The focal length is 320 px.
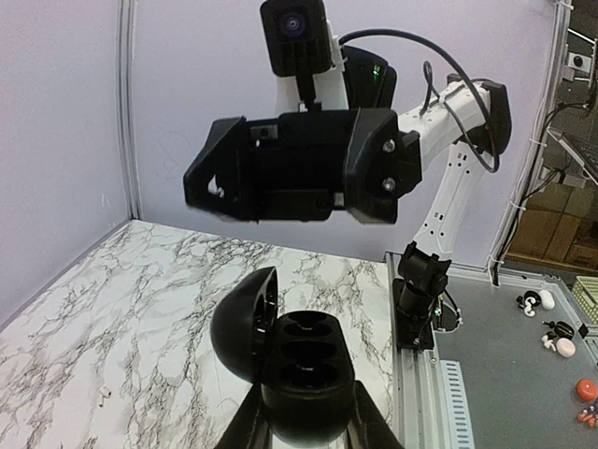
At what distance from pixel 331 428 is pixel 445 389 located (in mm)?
469

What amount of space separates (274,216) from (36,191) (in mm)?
627

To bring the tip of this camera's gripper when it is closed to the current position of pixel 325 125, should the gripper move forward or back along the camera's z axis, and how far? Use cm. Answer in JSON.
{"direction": "forward", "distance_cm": 8.2}

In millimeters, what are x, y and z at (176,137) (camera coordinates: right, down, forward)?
(-332, -239, 745)

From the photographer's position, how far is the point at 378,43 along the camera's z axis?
1.843ft

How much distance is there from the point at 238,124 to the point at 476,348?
565mm

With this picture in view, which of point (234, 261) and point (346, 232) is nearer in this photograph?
point (234, 261)

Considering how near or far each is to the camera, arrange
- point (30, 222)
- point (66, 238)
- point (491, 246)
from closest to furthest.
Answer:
point (30, 222) < point (66, 238) < point (491, 246)

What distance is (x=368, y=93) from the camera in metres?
0.239

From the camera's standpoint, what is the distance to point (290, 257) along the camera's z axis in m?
0.719

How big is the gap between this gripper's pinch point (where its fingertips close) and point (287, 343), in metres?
0.019

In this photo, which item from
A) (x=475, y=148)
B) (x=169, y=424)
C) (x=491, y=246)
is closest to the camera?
(x=169, y=424)

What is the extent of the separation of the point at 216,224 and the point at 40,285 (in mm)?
484

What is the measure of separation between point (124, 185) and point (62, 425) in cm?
67.6

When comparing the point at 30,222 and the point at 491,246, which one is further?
the point at 491,246

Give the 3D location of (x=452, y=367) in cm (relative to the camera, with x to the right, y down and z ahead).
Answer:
(25.5, 23.4, 46.8)

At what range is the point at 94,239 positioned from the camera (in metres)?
0.698

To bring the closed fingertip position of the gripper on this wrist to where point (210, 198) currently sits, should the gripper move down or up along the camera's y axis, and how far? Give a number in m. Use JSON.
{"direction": "up", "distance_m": 0.068}

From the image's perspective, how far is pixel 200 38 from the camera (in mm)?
620

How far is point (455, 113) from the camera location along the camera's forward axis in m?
0.340

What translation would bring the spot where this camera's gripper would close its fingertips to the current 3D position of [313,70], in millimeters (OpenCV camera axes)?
(4, -145, 73)

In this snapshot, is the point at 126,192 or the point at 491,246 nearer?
the point at 491,246

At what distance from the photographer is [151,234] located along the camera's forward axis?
0.755 metres

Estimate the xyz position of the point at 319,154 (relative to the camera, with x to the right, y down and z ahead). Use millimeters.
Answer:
(9, -45, 185)

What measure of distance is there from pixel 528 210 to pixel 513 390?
2.388 m

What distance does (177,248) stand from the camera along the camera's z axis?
28.01 inches

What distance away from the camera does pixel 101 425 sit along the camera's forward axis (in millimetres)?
311
